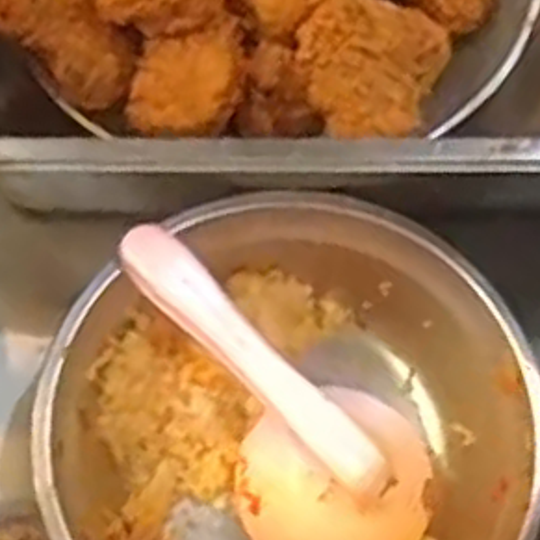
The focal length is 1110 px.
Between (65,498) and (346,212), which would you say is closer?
(65,498)

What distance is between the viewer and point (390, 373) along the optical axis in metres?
0.596

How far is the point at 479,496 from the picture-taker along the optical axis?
1.759 ft

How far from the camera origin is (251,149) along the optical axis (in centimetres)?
48.8

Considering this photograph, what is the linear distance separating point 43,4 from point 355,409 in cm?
25.7

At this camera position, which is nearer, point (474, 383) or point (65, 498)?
point (65, 498)

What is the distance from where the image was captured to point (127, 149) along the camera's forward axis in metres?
0.492

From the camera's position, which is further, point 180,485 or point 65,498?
point 180,485

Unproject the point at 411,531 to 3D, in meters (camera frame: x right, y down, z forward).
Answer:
(0.066, 0.123, 0.528)

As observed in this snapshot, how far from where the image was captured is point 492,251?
0.764m

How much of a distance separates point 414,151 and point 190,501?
0.216m

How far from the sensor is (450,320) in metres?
0.567

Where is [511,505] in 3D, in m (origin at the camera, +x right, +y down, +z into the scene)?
(0.110, 0.108, 0.514)

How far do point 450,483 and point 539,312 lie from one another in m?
0.235

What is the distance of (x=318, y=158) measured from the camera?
492 mm

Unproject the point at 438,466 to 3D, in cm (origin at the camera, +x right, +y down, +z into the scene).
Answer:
(8.7, 10.1, 57.5)

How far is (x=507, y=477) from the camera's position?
522 mm

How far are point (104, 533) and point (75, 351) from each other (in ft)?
0.287

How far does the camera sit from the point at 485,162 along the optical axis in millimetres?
485

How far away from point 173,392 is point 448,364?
0.141 meters

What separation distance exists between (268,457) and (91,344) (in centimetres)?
10.2
